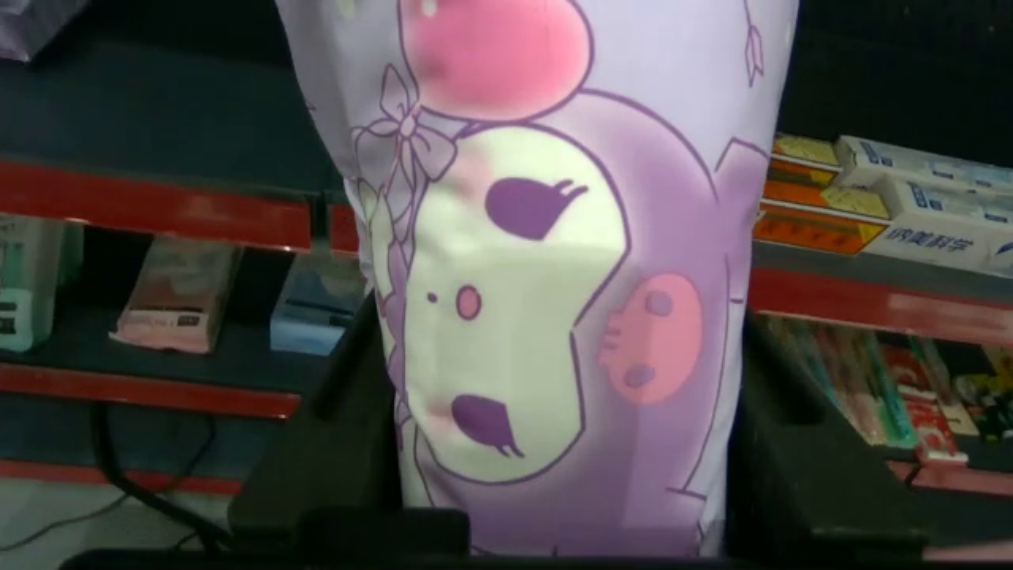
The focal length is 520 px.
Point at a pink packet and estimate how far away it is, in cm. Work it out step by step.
Pixel: (170, 319)
Edge pixels: (136, 282), (223, 307)
Apparent size = √((223 - 136)² + (307 - 282)²) = 91 px
Actual size ≈ 12.7 cm
Depth = focal length × actual size / apparent size = 520 × 12.7 / 91 = 72.6 cm
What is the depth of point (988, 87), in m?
0.597
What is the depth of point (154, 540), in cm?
100.0
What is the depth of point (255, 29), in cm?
44.5
